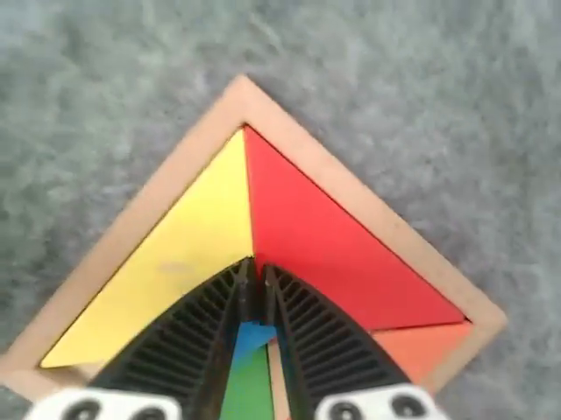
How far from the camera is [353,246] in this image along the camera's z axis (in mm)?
136

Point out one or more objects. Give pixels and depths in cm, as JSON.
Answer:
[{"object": "wooden tray", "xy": [175, 179], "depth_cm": 12.7}]

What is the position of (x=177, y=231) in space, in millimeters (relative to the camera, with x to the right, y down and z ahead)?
(-32, 8, 130)

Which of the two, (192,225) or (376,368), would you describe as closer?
(376,368)

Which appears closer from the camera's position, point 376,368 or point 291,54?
point 376,368

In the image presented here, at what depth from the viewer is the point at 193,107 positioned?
130 mm

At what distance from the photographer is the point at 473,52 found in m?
0.135

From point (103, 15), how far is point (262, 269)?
0.094 metres

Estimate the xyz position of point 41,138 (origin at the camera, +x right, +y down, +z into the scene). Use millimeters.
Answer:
(-75, -22, 127)

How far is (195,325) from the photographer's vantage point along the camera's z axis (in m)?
0.100

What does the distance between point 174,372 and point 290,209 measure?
64 mm

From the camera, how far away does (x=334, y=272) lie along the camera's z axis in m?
0.137

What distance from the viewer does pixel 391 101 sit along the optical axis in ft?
0.445

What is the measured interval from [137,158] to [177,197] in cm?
1.9

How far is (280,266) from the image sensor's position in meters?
0.135

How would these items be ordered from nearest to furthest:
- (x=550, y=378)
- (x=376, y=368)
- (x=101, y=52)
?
(x=376, y=368) < (x=101, y=52) < (x=550, y=378)

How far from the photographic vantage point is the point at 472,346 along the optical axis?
0.485 ft

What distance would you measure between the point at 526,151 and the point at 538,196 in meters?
0.018
